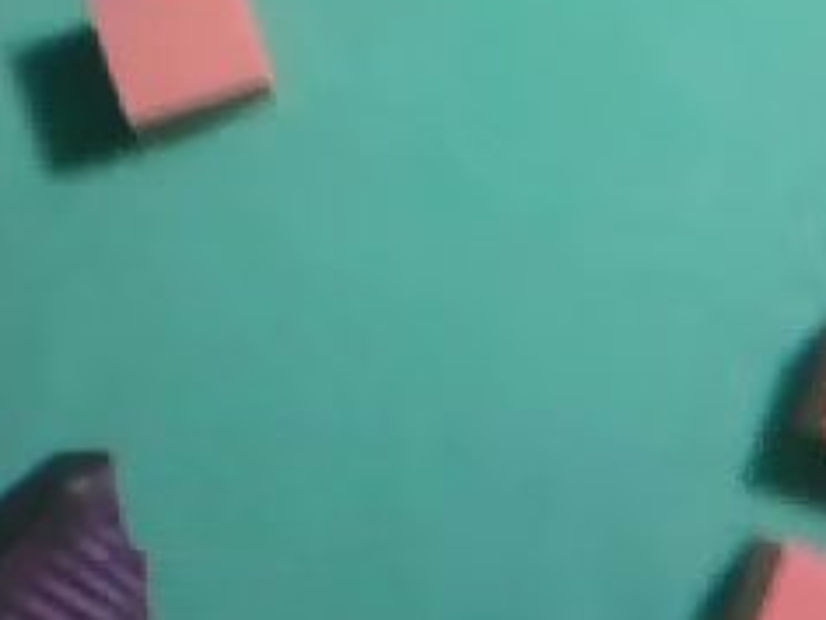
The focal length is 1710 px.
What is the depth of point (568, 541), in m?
0.371
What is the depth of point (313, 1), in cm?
38.0
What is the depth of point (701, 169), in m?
0.387
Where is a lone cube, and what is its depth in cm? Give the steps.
Pixel: (173, 43)
Edge pixels: (103, 67), (252, 17)
Size in pixels = sqrt((252 - 103)**2 + (67 - 17)**2) = 157 px
Real size ~ 3.1 cm
Distance = focal length * real size / size in pixels = 1710 * 3.1 / 157 = 33.8 cm
